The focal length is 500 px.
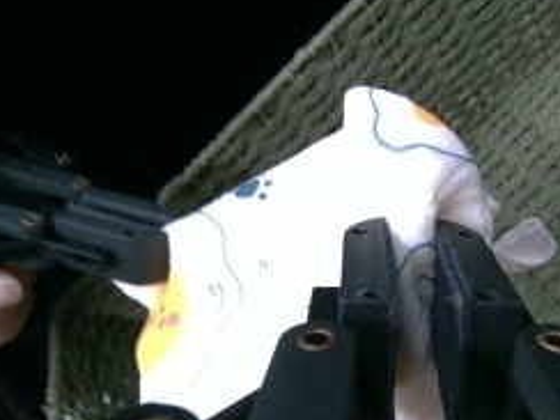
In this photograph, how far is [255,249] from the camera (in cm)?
16.1

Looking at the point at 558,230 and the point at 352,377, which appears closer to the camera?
the point at 352,377

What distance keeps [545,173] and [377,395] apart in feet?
0.75

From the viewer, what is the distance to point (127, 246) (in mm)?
188

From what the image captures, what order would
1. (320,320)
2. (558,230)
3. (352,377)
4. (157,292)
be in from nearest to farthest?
(352,377) < (320,320) < (157,292) < (558,230)

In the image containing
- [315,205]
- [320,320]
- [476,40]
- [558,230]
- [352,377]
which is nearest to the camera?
[352,377]

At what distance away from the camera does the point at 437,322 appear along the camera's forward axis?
8.9 cm

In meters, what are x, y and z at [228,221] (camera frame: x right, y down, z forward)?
(-0.017, 0.004, 0.174)

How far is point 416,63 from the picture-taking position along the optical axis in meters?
0.27

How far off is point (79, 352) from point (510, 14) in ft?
1.00

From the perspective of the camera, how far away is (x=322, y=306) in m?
0.09

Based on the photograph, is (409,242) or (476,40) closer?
(409,242)

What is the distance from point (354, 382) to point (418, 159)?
0.07 meters

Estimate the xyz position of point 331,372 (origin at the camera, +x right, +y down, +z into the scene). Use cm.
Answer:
(0.7, 2.1, 6.2)

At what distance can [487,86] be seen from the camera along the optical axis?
11.65 inches

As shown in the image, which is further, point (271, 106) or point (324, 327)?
point (271, 106)

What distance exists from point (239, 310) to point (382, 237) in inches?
2.59

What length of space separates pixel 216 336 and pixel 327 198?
2.14 inches

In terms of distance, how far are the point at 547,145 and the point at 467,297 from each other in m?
0.23

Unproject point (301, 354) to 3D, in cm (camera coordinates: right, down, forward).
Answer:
(0.3, 2.0, 6.7)

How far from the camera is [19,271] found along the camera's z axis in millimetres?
214

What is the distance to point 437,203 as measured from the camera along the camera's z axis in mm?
113

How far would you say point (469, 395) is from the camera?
0.07 metres
